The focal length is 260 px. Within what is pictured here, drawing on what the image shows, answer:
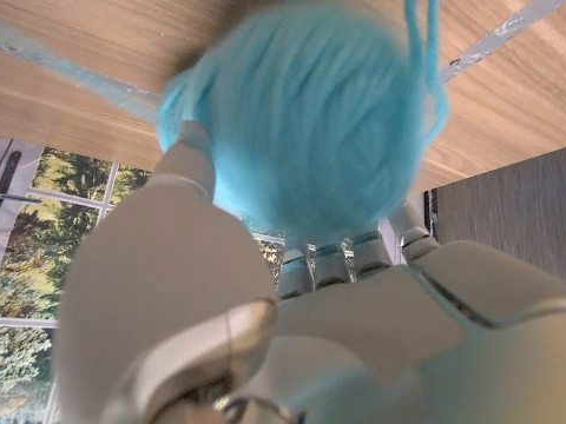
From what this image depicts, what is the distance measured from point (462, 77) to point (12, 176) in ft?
2.193

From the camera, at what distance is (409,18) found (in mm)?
188

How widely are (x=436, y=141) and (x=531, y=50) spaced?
0.134 meters

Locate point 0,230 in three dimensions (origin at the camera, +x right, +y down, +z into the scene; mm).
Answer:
(-465, 28, 429)

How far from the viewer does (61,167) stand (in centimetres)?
48.6

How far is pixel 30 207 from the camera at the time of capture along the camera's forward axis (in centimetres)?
45.3

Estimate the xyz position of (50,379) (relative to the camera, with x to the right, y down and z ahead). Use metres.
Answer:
(-0.380, 0.252, 0.421)

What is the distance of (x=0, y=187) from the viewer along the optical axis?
1.450 ft

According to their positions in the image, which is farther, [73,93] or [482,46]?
[73,93]

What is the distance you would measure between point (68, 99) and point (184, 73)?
0.185 m

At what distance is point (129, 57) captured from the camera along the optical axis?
262mm

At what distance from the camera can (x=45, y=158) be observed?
47.9cm

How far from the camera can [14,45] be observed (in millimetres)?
264

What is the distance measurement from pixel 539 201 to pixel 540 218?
0.252ft

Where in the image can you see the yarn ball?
(311, 118)

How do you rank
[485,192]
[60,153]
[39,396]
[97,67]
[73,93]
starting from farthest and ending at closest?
1. [485,192]
2. [60,153]
3. [39,396]
4. [73,93]
5. [97,67]

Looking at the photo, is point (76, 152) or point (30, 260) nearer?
point (30, 260)

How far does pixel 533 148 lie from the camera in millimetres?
336
